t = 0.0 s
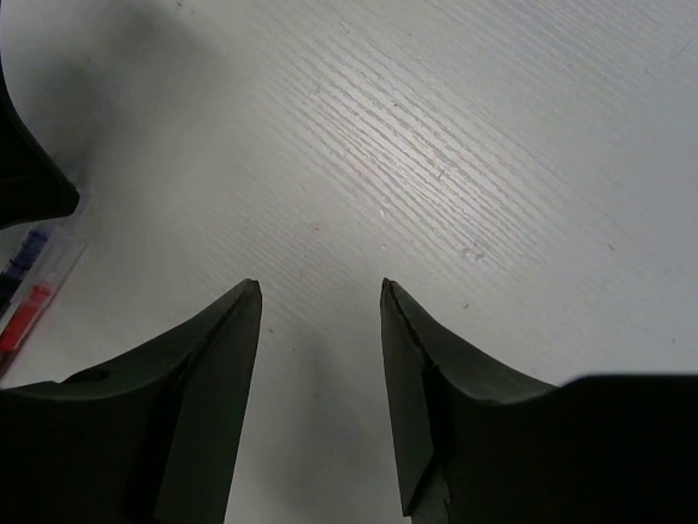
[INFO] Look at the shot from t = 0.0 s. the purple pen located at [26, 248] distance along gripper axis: 6cm
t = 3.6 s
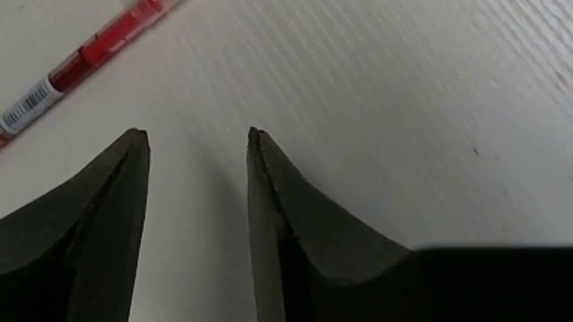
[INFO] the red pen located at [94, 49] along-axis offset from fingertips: 6cm
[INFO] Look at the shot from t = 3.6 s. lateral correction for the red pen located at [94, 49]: left
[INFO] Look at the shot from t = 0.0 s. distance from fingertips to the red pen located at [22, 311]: 17cm
